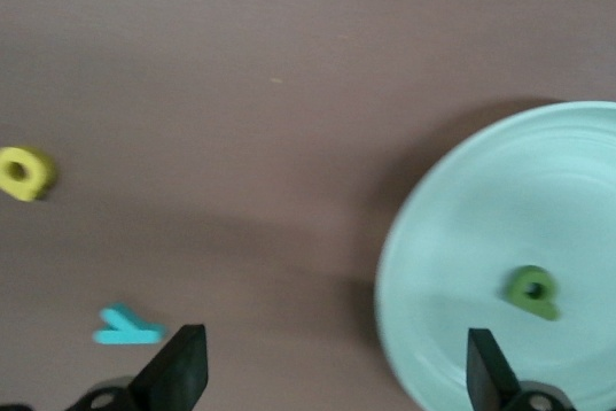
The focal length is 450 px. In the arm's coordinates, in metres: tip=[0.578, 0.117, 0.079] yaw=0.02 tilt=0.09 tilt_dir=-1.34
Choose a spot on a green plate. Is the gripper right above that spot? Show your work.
Green plate: pixel (605, 194)
Where the gripper would land: (345, 253)
Gap right in the picture ≈ 0.139 m
Gap up in the picture ≈ 0.032 m
Picture right, in the arm's axes = (cos(yaw), sin(yaw)) = (cos(0.02), sin(0.02)) = (1.000, 0.020)
Picture up, in the arm's axes = (-sin(yaw), cos(yaw)) = (-0.020, 1.000)
Move = gap right * picture right + gap up * picture up = 0.139 * (1.000, 0.020) + 0.032 * (-0.020, 1.000) = (0.138, 0.035) m
Target = tip + move = (0.578, 0.117) + (0.138, 0.035) = (0.716, 0.152) m
Distance to move = sqrt(0.138^2 + 0.035^2) = 0.142 m
Lined up (within 0.02 m)? 0.142 >= 0.02, so no
